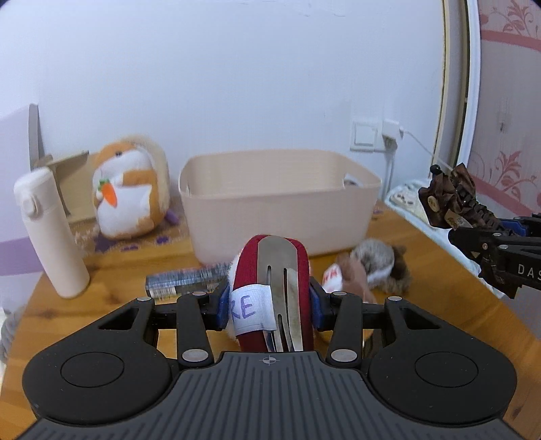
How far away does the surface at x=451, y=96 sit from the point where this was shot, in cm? Maybe 64.6cm.
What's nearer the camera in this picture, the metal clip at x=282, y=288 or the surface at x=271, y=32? I'd say the metal clip at x=282, y=288.
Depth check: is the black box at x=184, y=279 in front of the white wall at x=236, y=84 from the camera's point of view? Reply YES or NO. YES
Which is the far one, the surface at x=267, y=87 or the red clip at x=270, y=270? I'd go with the surface at x=267, y=87.
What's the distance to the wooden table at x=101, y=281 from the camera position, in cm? Somewhere near 31.6cm.
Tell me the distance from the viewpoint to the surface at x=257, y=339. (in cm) I'd say 10.3cm.
